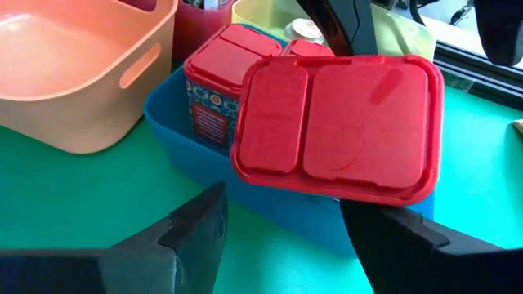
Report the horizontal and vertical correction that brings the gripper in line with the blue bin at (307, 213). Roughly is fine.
right: 2 centimetres / down: 4 centimetres
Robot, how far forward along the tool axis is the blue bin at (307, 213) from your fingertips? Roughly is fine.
approximately 4 centimetres
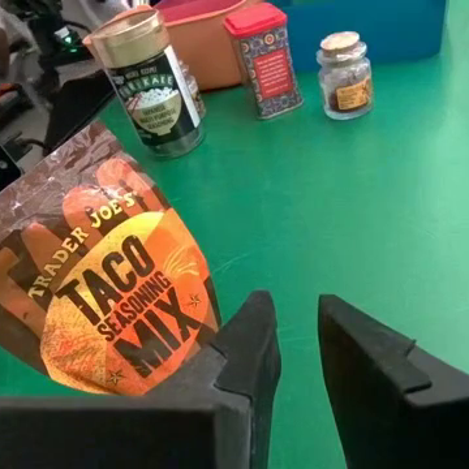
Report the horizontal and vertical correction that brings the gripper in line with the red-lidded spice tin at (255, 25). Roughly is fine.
left: 1 centimetre / up: 10 centimetres
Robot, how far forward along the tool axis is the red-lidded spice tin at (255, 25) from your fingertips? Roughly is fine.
approximately 28 centimetres
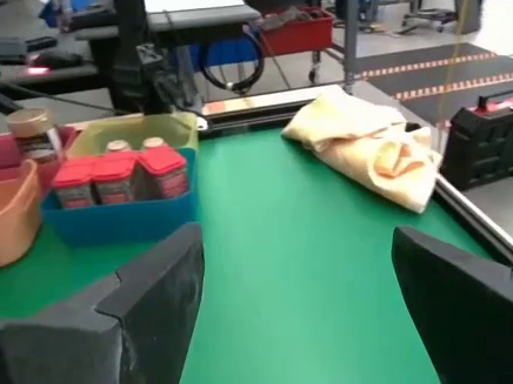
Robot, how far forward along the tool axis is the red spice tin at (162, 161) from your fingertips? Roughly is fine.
approximately 37 centimetres
